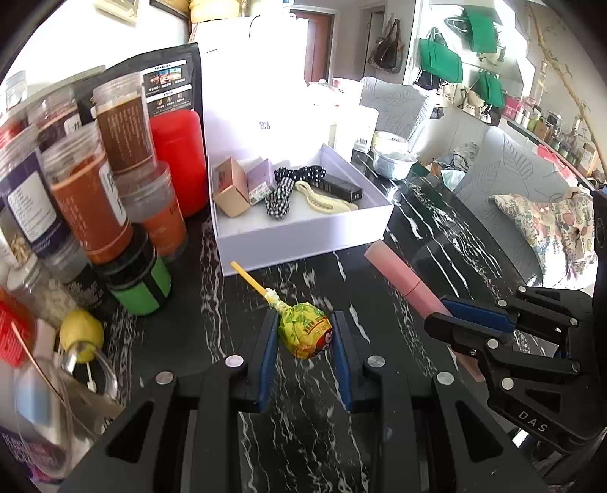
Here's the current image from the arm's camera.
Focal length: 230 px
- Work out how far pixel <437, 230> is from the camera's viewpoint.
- From the viewpoint of this photo, pixel <437, 230> is 34.9 centimeters away.
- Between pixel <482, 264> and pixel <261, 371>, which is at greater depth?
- Ranking pixel <482, 264> and pixel <261, 371> by depth, the farther comes out as pixel <482, 264>.
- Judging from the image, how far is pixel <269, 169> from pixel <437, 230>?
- Measured in 3D, the distance from pixel <269, 169> to pixel <437, 230> is 29.7 centimeters.
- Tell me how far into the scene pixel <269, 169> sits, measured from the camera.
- The picture puts pixel <269, 169> at a depth of 34.6 centimeters.
